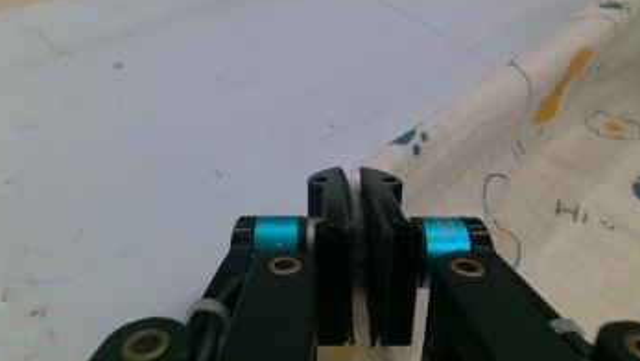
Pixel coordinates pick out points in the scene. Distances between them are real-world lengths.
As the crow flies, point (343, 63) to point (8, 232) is 0.19 m.
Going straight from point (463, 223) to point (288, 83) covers 0.17 m.
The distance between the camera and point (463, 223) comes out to 0.08 m.
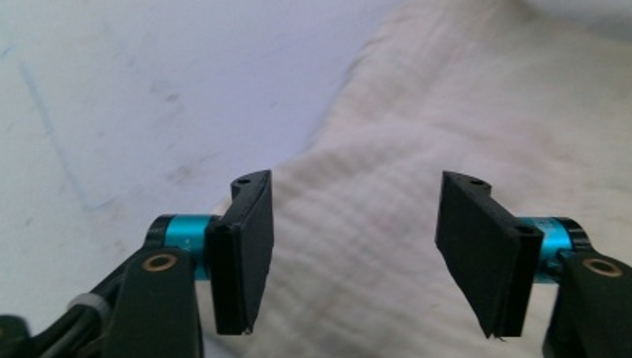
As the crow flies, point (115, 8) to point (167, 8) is 0.04 m.
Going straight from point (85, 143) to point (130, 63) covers 0.07 m.
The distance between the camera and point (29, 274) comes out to 0.14 m.
